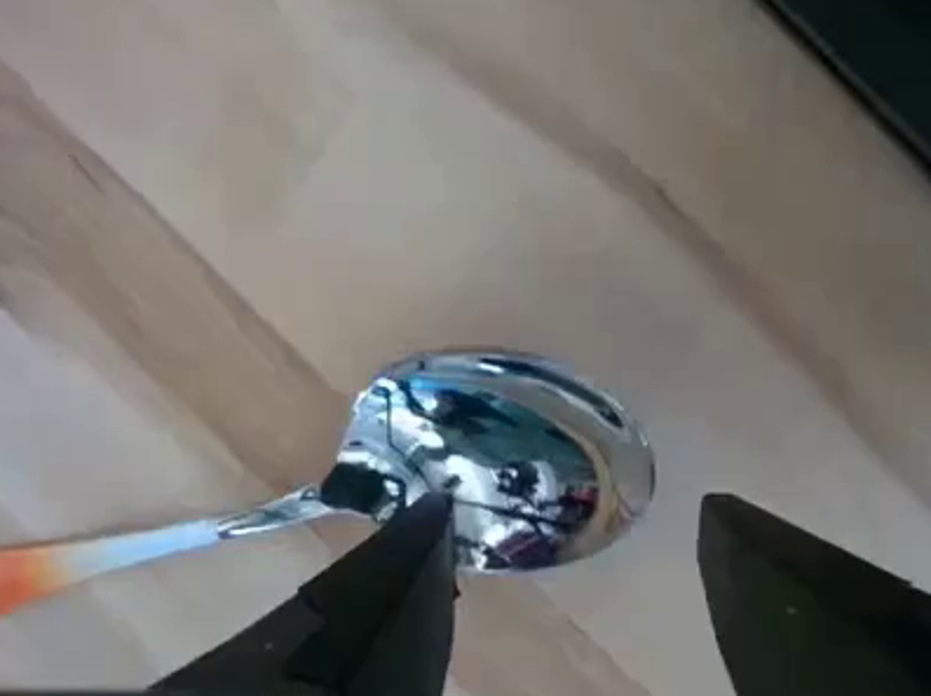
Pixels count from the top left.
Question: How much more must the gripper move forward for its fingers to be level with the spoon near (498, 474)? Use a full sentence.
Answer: Moving straight along its axis, the tool tip reaches the level of the spoon near (498, 474) after 19 millimeters.

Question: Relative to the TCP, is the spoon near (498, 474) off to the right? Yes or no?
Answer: no

